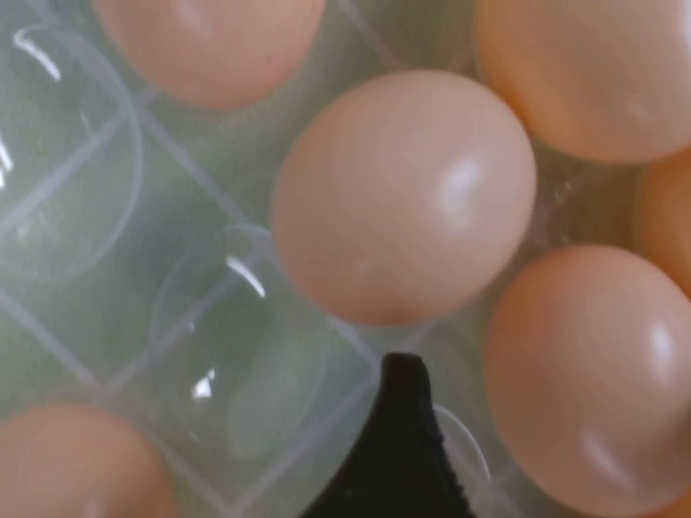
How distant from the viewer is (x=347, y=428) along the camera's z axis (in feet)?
0.51

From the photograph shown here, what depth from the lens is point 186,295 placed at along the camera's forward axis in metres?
0.15

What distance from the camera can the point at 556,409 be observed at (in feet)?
0.39

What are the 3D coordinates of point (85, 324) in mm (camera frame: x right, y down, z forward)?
(-59, 13, 150)

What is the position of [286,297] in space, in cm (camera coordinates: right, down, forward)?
(-1.4, 0.7, 15.3)

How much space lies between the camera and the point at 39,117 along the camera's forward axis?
14.6 centimetres

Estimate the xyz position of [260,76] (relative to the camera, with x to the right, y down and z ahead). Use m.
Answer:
(-0.016, -0.036, 0.125)

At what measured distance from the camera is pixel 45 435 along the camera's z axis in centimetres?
12.4

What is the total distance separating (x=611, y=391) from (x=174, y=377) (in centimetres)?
9.4

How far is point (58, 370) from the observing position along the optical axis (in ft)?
0.49

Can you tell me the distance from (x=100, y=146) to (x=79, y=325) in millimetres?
41

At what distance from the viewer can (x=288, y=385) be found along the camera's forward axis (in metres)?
0.15

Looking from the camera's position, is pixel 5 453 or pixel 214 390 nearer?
pixel 5 453

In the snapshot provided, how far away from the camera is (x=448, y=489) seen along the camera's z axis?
0.07 metres

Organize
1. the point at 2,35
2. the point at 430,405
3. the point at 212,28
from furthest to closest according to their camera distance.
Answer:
the point at 2,35 > the point at 212,28 > the point at 430,405

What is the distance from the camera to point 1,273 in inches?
5.83

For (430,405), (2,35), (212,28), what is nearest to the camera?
(430,405)

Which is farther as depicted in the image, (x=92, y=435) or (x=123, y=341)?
(x=123, y=341)

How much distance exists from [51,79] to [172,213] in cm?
3.8

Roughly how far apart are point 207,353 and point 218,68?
0.07 meters

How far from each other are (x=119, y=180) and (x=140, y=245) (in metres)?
0.01

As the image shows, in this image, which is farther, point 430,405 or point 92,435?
point 92,435

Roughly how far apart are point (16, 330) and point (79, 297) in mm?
16
